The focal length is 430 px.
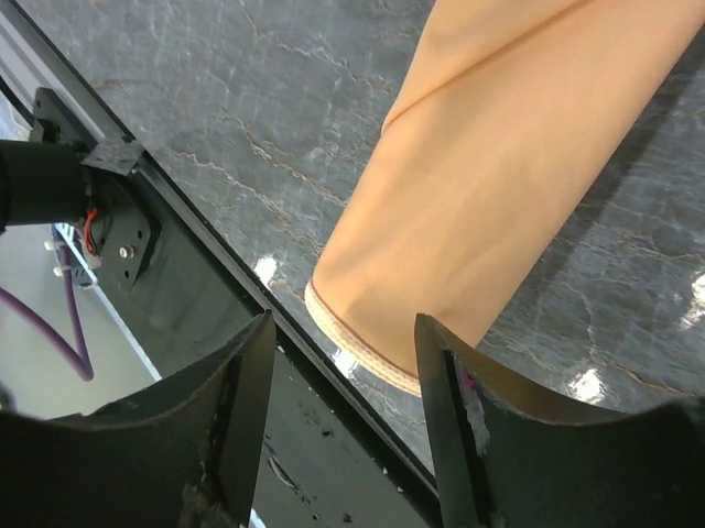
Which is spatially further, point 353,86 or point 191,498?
point 353,86

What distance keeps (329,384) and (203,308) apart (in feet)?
0.363

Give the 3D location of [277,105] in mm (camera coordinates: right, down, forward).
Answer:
(-40, -87, 234)

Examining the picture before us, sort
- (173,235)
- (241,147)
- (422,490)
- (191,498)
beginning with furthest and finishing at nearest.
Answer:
(173,235) > (241,147) > (422,490) > (191,498)

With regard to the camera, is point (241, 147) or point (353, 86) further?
point (241, 147)

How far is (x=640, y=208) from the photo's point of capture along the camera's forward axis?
0.485 ft

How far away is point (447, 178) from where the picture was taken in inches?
5.56

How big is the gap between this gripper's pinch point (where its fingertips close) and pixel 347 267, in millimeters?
23

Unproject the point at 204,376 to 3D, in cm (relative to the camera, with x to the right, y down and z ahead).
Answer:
(-3.1, 2.4, 9.2)

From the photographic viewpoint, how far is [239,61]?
24.5cm

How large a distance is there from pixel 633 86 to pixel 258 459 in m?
0.151

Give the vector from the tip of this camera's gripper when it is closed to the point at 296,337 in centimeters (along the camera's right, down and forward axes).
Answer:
(-3.0, 2.2, 10.6)

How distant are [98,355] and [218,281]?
0.653 ft

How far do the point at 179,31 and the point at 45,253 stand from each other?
0.957ft

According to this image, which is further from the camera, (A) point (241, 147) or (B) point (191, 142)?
(B) point (191, 142)

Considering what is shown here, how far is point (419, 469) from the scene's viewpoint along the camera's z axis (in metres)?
0.221

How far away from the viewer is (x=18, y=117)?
422mm

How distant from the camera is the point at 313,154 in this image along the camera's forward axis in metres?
0.225

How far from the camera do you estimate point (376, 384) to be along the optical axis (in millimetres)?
224

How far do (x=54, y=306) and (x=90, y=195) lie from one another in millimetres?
179

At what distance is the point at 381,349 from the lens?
0.164 metres

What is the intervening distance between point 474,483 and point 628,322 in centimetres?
11.0

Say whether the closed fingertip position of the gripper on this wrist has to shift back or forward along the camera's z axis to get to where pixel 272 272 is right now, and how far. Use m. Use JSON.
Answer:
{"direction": "forward", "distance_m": 0.106}

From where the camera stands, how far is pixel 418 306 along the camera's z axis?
0.503 ft

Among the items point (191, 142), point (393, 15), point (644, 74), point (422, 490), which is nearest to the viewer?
point (644, 74)

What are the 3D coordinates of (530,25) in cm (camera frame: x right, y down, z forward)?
(5.4, -7.2, 12.7)

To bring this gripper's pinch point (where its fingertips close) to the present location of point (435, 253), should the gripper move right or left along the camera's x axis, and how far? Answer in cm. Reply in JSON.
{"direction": "right", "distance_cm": 3.1}
